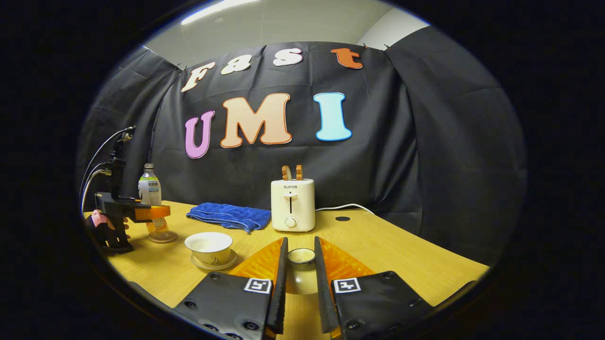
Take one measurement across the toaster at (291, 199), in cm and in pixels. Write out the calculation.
True size ≈ 12.8 cm
Endpoints: (270, 200), (315, 198)
Size in the image = √((315 − 270)² + (200 − 198)²) = 45 px
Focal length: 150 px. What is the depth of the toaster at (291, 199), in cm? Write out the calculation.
Depth = focal length × true size ÷ size in the image = 150 × 12.8 ÷ 45 = 42.7 cm
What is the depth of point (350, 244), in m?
0.312
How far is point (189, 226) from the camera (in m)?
0.371
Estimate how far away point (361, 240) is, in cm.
32.4
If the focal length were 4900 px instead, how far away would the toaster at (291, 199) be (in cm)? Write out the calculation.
Depth = focal length × true size ÷ size in the image = 4900 × 12.8 ÷ 45 = 1393.8 cm
